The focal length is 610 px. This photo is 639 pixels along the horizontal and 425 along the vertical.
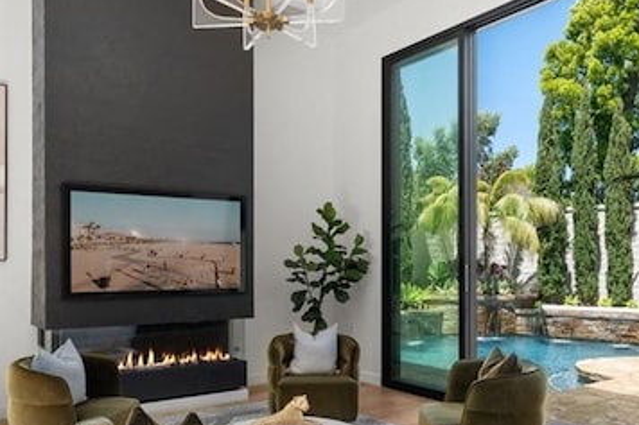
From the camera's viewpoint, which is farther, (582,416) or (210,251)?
(210,251)

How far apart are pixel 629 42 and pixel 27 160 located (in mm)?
4731

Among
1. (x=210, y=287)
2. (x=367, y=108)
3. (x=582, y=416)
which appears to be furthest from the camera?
(x=367, y=108)

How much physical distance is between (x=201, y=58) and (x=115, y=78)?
789mm

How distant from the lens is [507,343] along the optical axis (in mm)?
5076

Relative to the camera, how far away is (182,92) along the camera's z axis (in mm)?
5332

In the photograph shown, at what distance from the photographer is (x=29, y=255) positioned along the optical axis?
495 centimetres

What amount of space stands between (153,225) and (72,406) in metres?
1.98

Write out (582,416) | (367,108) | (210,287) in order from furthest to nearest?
(367,108)
(210,287)
(582,416)

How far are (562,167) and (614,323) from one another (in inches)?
50.1

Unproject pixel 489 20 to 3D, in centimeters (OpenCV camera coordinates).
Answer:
(140, -156, 521)

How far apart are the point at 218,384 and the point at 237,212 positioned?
60.9 inches

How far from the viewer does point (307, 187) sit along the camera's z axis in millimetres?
6497

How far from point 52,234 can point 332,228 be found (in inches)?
105

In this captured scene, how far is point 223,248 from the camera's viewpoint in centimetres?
546

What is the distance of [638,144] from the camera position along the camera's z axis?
4.54 metres

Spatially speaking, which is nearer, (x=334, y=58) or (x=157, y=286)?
(x=157, y=286)

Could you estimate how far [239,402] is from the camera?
529 cm

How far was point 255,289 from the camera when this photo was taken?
6.07 metres

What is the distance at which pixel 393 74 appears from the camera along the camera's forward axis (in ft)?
20.2

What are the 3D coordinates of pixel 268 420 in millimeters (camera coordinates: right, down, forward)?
(-283, 1151, 3283)

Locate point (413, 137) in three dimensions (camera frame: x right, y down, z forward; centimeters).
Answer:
(90, -70, 590)

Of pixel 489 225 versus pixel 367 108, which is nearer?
pixel 489 225
